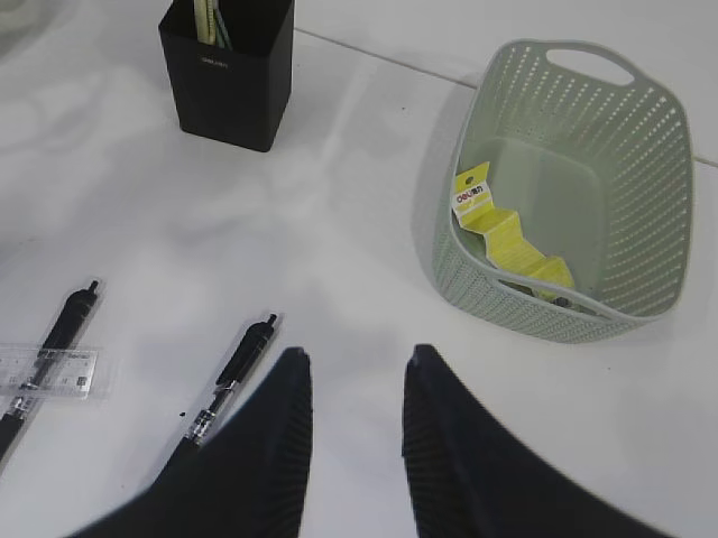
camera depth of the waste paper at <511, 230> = 43 centimeters.
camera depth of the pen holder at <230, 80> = 38 centimeters.
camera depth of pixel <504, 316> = 37 centimeters.
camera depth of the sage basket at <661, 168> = 41 centimeters.
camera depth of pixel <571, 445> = 37 centimeters.
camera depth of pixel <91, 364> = 35 centimeters.
